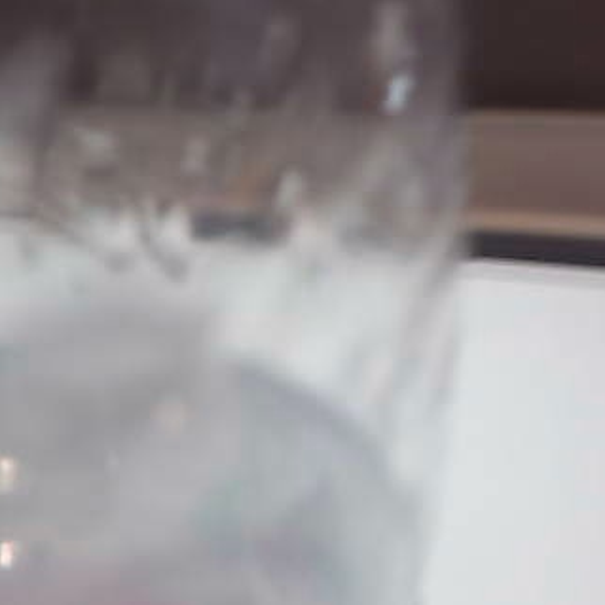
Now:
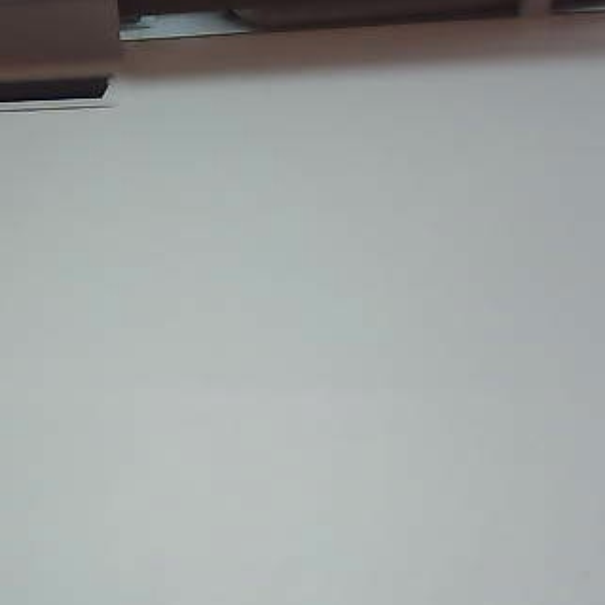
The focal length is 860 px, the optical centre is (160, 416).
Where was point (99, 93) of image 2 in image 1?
out of view
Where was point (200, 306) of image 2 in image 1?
out of view
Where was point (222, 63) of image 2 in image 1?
out of view
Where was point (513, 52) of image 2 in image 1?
out of view
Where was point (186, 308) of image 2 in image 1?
out of view
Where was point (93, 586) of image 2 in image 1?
out of view
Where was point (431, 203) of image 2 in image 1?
out of view
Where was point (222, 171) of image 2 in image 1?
out of view
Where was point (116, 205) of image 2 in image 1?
out of view
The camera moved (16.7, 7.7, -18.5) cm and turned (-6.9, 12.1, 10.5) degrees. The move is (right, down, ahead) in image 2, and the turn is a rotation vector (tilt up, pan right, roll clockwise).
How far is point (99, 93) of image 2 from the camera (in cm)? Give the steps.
Same point in image 1: out of view, so can't triangulate
Estimated depth ≈ 63.9 cm
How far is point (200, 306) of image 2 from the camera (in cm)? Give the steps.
Same point in image 1: out of view, so can't triangulate
Estimated depth ≈ 39.2 cm
